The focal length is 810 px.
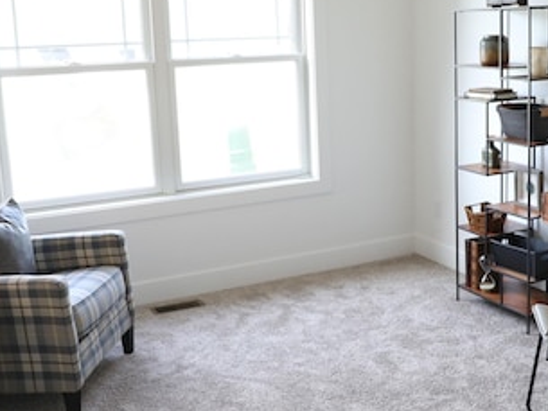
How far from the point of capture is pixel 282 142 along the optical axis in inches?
196

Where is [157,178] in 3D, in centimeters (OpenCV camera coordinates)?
(-66, -16, 467)

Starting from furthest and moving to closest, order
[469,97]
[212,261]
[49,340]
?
[212,261]
[469,97]
[49,340]

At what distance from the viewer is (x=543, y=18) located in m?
3.91

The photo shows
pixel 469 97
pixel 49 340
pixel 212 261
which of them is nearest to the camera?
pixel 49 340

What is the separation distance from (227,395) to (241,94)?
2027 millimetres

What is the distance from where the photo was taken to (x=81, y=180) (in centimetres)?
453

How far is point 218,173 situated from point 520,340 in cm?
203

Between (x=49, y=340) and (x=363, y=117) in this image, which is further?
(x=363, y=117)

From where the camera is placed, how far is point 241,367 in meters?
3.68

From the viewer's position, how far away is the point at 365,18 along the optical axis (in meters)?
4.87

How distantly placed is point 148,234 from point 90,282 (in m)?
1.02

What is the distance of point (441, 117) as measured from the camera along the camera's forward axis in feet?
15.8

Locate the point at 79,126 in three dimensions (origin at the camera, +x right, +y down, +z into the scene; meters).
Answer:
(-1.04, -0.43, 4.50)

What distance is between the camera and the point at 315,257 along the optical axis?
16.4ft

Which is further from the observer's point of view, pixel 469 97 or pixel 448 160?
pixel 448 160

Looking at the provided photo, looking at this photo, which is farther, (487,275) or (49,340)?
(487,275)

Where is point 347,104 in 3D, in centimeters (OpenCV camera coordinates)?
(45, -62, 492)

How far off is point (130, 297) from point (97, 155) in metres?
1.02

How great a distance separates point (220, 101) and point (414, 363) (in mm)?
2016

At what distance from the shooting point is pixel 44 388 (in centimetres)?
326

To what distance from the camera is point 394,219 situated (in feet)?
17.0

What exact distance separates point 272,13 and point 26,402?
259 cm
